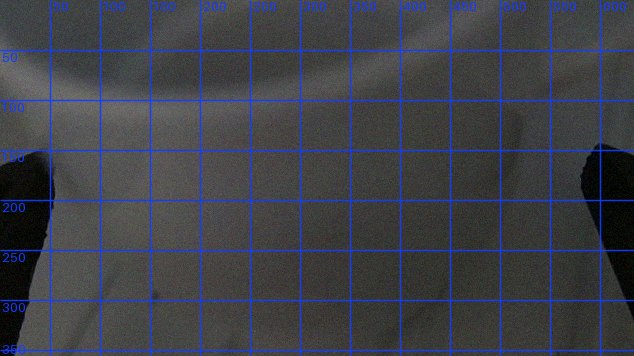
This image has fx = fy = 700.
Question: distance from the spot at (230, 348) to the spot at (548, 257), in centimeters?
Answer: Going straight from the spot at (230, 348) to the spot at (548, 257) covers 6.6 centimeters.

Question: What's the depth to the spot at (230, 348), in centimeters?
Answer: The spot at (230, 348) is at a depth of 14.2 centimeters.

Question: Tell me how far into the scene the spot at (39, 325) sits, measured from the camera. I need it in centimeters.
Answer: In camera coordinates, the spot at (39, 325) has a depth of 15.3 centimeters.

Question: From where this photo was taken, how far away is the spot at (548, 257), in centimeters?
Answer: Relative to the camera, the spot at (548, 257) sits at a depth of 14.2 centimeters.

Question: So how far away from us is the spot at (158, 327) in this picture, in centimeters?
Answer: The distance between the camera and the spot at (158, 327) comes out to 14.8 centimeters.

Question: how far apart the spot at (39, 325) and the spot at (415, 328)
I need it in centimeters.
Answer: The vector from the spot at (39, 325) to the spot at (415, 328) has a length of 8.4 centimeters.

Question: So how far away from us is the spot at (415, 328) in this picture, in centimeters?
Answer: The camera sees the spot at (415, 328) at a depth of 13.7 centimeters.

